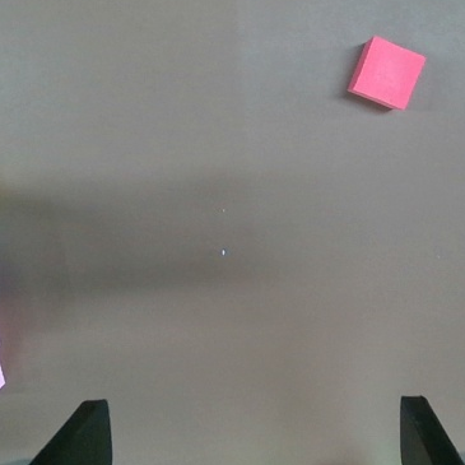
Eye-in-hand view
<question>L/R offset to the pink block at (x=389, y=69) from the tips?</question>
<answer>right by 12.2 centimeters</answer>
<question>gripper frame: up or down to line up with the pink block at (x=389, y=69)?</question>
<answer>up</answer>
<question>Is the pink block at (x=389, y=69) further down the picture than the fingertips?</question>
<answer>no</answer>
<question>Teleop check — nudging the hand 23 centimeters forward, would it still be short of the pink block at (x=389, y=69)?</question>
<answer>yes</answer>
